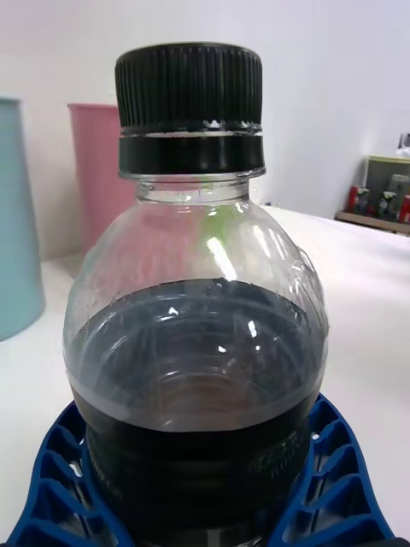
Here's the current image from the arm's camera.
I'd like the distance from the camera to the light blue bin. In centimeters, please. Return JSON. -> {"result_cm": 32.0}
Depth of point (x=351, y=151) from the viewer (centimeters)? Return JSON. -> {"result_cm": 139.5}
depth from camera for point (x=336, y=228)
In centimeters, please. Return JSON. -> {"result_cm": 80.3}
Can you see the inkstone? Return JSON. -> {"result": false}
